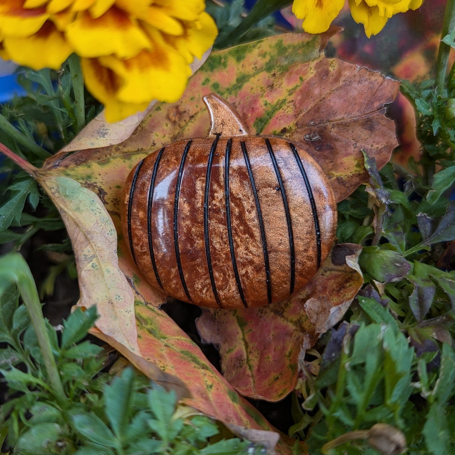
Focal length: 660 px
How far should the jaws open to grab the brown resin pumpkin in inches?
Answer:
2.0
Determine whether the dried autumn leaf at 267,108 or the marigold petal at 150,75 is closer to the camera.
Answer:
marigold petal
